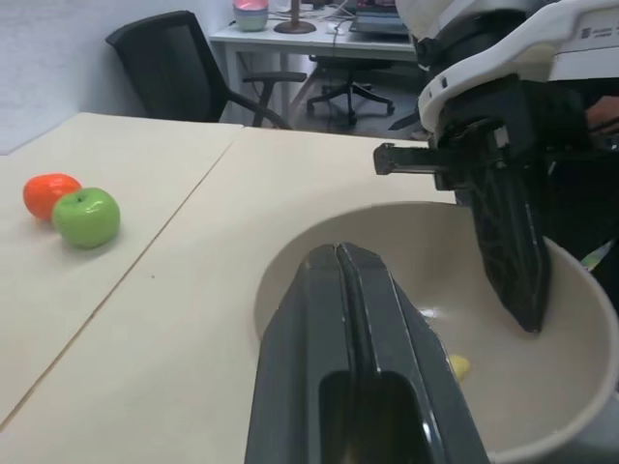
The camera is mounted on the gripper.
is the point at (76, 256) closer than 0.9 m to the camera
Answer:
Yep.
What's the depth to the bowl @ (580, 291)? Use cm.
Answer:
Approximately 14.6 cm.
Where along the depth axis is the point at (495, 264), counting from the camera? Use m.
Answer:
The depth is 0.171 m.
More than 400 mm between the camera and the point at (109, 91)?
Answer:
Yep.
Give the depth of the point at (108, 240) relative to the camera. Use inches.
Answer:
I'd say 17.1 in.
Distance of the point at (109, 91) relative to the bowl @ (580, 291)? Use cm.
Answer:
The distance is about 95.7 cm.
